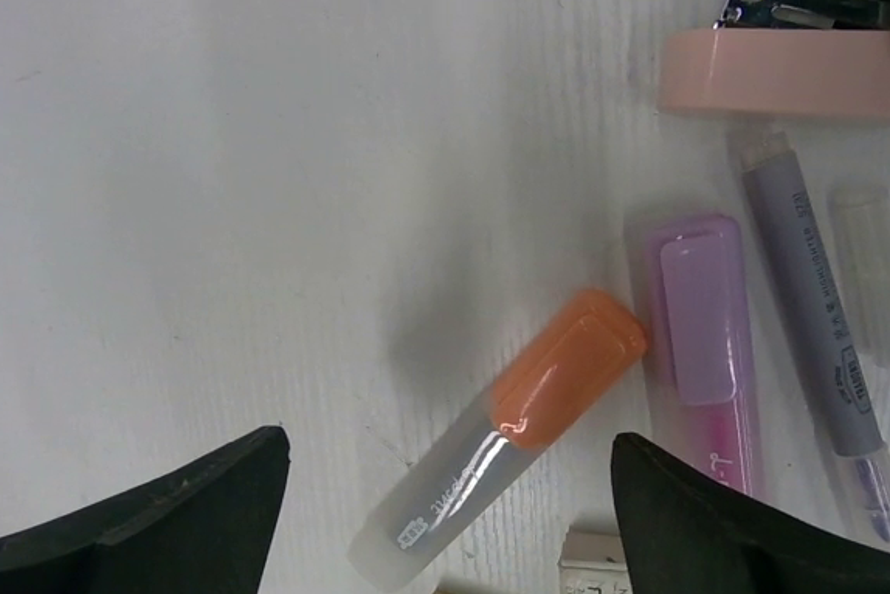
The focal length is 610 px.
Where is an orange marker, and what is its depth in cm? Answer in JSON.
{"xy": [593, 341], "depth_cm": 15.3}
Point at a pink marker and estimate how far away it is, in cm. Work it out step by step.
Location: (703, 391)
Edges: (651, 366), (750, 355)
Size in pixels = sqrt((750 - 651)^2 + (366 - 355)^2) = 100 px
Physical size: about 2.4 cm
Distance = focal length * physical size / size in pixels = 610 * 2.4 / 100 = 14.6 cm
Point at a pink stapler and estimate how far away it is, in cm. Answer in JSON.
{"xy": [875, 55], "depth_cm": 11.4}
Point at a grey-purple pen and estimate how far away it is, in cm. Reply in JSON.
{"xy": [827, 362], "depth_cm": 14.6}
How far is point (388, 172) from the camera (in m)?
0.169
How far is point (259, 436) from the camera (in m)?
0.136
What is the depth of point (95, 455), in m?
0.228
